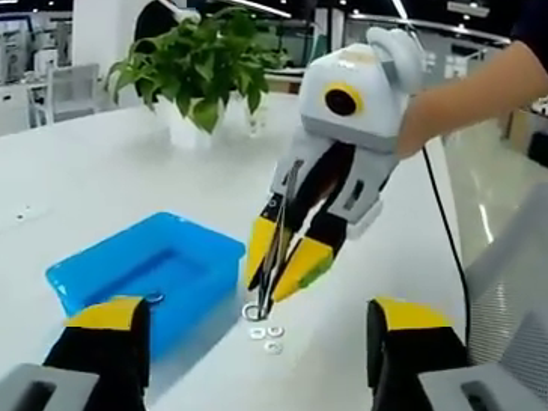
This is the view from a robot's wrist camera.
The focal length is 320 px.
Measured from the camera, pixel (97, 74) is 7ft away.
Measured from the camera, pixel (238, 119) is 4ft away.
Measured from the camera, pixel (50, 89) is 6ft away.
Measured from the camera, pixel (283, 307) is 1ft away.
